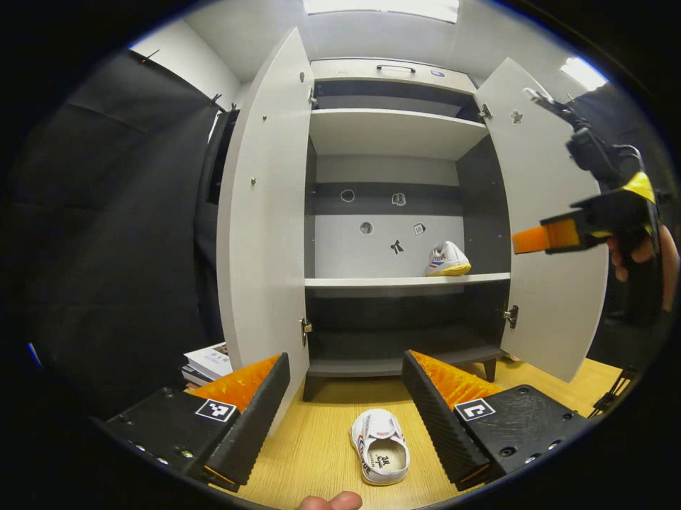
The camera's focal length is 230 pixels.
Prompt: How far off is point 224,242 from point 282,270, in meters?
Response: approximately 0.132 m

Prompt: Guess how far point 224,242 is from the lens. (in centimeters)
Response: approximately 17.3 cm

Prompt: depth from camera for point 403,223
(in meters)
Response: approximately 0.659 m

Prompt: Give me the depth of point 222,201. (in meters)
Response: approximately 0.175 m

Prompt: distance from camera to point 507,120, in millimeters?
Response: approximately 304 mm

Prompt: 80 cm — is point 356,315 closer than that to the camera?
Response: yep

